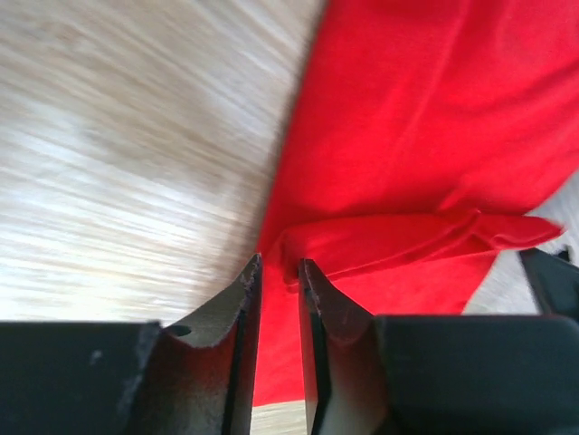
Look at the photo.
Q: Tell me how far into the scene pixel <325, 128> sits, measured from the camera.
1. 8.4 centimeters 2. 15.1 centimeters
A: 2
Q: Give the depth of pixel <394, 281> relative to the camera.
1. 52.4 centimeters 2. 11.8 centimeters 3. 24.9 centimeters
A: 3
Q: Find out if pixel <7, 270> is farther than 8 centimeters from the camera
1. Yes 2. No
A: 1
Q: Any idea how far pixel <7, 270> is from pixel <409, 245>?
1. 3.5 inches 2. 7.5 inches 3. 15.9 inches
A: 2
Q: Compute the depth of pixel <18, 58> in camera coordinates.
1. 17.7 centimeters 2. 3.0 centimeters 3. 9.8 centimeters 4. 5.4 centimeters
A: 3
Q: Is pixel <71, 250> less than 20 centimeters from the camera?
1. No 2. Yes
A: 2
